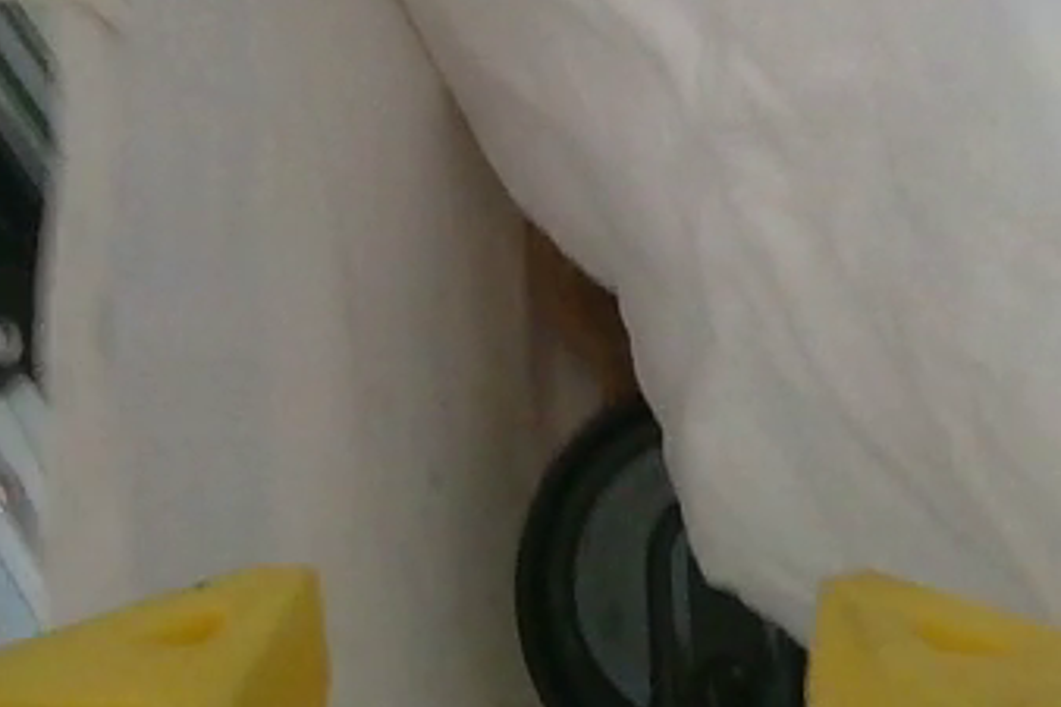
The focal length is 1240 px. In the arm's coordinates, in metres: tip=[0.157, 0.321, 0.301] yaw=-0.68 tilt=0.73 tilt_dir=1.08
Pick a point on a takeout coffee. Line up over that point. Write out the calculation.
Takeout coffee: at (654, 674)
Spot straight below the gripper: (700, 548)
Offset right in the picture ≈ -0.010 m
Offset up in the picture ≈ -0.023 m
Picture right, in the arm's axes = (cos(yaw), sin(yaw)) = (cos(-0.68), sin(-0.68)) = (0.778, -0.629)
Picture up, in the arm's axes = (-sin(yaw), cos(yaw)) = (0.629, 0.778)
Move = offset right · picture right + offset up · picture up = -0.010 · (0.778, -0.629) + (-0.023) · (0.629, 0.778) = (-0.022, -0.012) m
Goal = tip + move = (0.157, 0.321) + (-0.022, -0.012) = (0.135, 0.309) m
Length of the move = √((-0.022)² + (-0.012)²) = 0.025 m
Lined up to begin with (within 0.02 m)? 0.025 ≥ 0.02, so no
